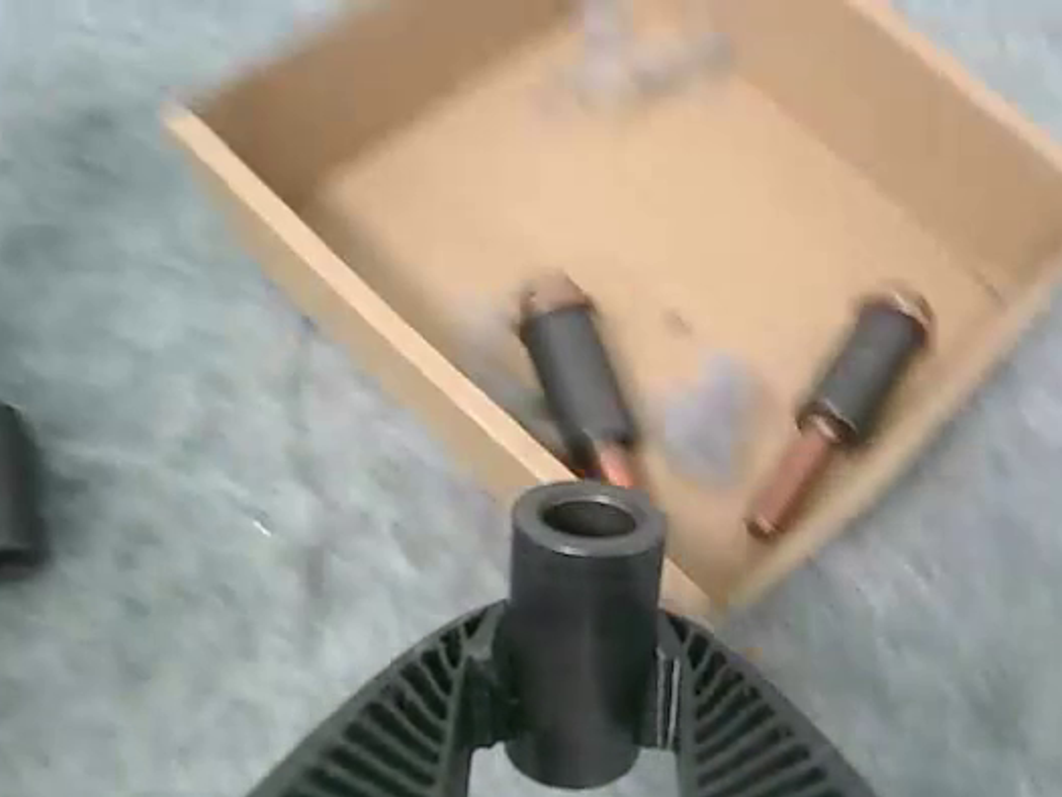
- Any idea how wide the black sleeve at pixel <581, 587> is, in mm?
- 20 mm
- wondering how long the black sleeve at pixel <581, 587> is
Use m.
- 0.040 m
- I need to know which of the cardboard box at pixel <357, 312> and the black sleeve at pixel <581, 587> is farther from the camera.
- The cardboard box
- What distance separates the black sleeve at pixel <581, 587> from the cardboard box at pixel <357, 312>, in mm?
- 109 mm
